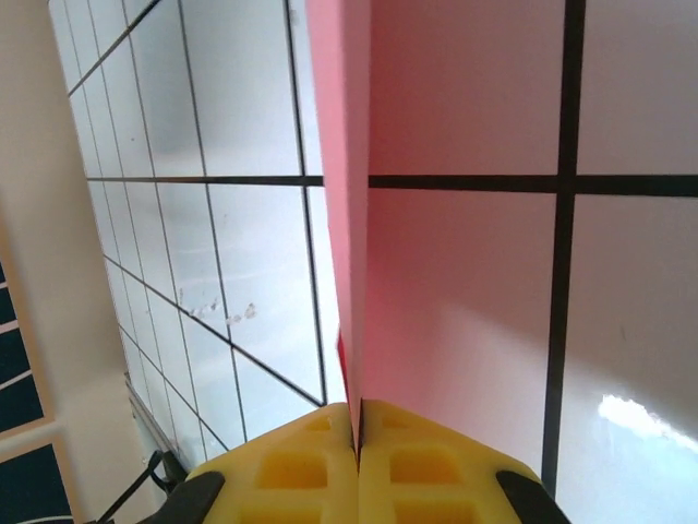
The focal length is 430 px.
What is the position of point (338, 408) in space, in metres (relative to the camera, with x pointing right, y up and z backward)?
(-0.002, -0.028, -0.085)

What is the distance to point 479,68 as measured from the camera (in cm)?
9.9

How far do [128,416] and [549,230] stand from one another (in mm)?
730

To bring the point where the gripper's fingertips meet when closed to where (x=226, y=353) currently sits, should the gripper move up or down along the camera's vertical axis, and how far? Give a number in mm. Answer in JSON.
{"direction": "down", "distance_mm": 22}

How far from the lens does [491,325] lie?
4.44 inches

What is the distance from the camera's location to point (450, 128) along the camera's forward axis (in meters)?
0.109

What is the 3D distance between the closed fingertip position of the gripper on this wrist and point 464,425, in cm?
4.9

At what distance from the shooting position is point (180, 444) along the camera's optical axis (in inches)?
18.10

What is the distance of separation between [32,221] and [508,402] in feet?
2.094

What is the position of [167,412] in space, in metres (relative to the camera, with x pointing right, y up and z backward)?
(-0.199, -0.160, -0.471)

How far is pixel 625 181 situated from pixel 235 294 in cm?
20.4

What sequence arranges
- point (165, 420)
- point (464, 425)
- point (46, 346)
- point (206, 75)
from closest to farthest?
point (464, 425) → point (206, 75) → point (165, 420) → point (46, 346)

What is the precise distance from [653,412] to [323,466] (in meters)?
0.068

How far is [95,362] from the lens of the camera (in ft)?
2.048

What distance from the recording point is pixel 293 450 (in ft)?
0.231

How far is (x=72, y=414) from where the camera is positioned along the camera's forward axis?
0.622m

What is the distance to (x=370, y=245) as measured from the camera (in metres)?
0.144

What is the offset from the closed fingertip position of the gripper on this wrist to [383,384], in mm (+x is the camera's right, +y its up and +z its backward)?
(10, -8, -62)

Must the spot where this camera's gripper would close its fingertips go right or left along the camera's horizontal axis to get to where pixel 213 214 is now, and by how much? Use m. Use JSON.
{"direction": "left", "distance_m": 0.079}

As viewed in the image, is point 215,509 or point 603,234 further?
point 603,234

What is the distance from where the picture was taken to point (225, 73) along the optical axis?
7.74 inches

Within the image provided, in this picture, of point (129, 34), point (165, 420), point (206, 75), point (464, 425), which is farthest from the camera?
point (165, 420)

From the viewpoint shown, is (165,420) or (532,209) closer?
(532,209)

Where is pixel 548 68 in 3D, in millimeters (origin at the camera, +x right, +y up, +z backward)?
(41, 41, -88)

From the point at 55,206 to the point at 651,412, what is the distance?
66.4 centimetres

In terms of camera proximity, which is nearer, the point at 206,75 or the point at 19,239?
the point at 206,75

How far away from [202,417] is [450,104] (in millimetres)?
339
